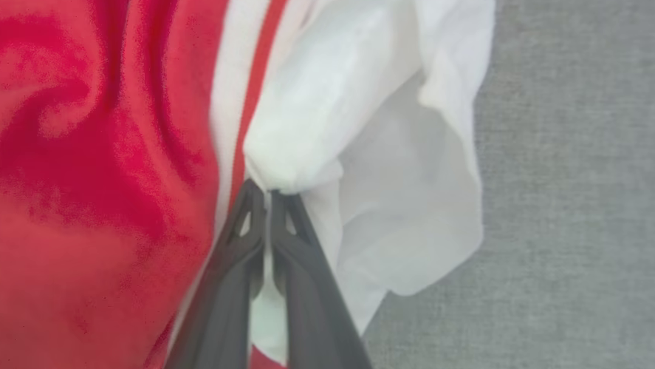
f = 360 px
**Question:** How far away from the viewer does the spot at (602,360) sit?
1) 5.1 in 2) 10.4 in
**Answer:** 1)

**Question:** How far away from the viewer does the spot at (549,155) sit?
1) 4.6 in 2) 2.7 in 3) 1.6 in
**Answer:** 1)

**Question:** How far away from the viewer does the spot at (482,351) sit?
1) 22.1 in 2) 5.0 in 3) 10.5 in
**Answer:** 2)

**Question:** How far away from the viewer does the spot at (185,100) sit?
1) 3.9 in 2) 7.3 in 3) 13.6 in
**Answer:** 1)

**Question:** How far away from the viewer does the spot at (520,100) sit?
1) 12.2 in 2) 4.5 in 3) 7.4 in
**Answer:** 2)

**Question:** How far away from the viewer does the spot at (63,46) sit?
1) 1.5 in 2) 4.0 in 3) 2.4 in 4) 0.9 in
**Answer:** 2)

